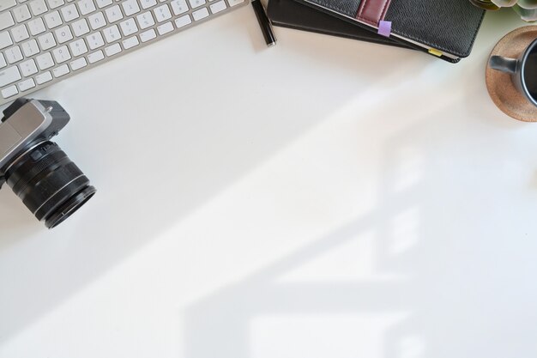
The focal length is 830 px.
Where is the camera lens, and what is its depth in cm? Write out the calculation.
Pixel: (49, 183)
Edges: (19, 156), (77, 209)
Size in pixels = √((77 - 19)² + (209 - 156)²) = 79 px
Actual size ≈ 7.3 cm
Distance = focal length · actual size / size in pixels = 830 · 7.3 / 79 = 76.7 cm
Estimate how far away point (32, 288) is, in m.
0.83
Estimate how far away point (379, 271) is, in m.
0.83
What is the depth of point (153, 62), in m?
0.82
